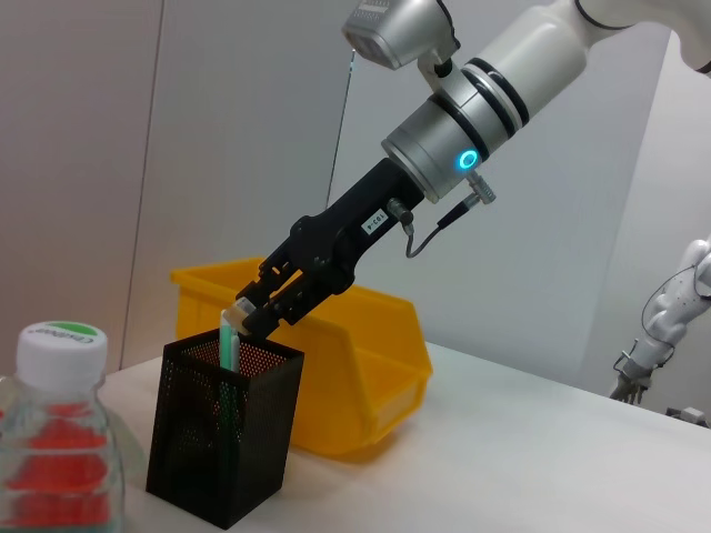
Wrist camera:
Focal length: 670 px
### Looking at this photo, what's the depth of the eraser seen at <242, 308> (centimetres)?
49.1 centimeters

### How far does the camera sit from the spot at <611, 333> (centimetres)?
257.1 centimeters

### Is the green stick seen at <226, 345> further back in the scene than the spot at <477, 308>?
no

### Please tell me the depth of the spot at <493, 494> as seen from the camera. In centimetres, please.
56.3 centimeters

